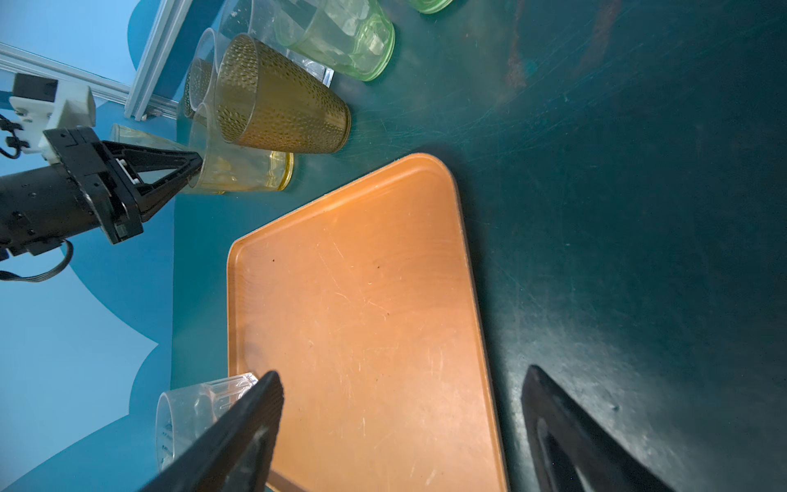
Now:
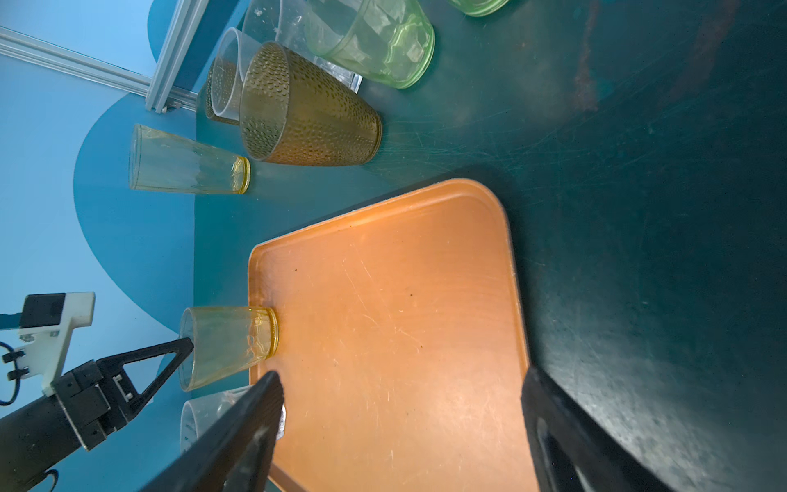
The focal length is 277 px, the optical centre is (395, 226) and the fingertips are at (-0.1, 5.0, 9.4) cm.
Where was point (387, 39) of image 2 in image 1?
[349, 33]
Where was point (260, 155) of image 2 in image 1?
[232, 138]
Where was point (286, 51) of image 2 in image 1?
[256, 42]
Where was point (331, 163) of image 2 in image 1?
[302, 149]
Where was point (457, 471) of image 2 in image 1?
[421, 425]
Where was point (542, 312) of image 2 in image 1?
[488, 266]
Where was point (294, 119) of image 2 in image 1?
[263, 102]
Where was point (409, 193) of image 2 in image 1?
[374, 172]
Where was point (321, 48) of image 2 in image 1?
[290, 41]
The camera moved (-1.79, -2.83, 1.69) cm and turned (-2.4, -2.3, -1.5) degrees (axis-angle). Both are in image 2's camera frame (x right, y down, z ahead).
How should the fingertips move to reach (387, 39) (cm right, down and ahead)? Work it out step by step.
In image 1: (349, 33)
Lens distortion: small, but non-square pixels can throw off triangulation
Depth ≈ 18.8 cm
Right of the camera ≈ -0.6 cm
Down from the camera ≈ -11.8 cm
Offset = (right, down, depth) - fingertips = (-0.6, -11.8, 18.8) - (-0.1, 5.0, 9.4) = (-0.5, -16.8, 9.4) cm
Between the fingers? no
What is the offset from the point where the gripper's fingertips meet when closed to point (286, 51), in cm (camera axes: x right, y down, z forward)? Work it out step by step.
In image 1: (256, 42)
Lens distortion: small
Without the rotation = (256, 42) rotated by (2.4, 2.3, 1.5) degrees = (271, 25)
Disparity in y = 25 - 51 = -26 px
Pixels from centre = 25 - 226 = -201 px
Depth = (focal length · move down - pixels from centre · move ahead) / disparity = (277 · (-2.83) - (-201) · 1.69) / (-26) = (-783.91 - (-339.69)) / (-26) = -444.22 / (-26) = 17.1 cm
Right of the camera ≈ -6.7 cm
Down from the camera ≈ -10.0 cm
Offset = (right, down, depth) - fingertips = (-6.7, -10.0, 17.1) - (-0.1, 5.0, 9.4) = (-6.6, -15.0, 7.7) cm
Between the fingers? no
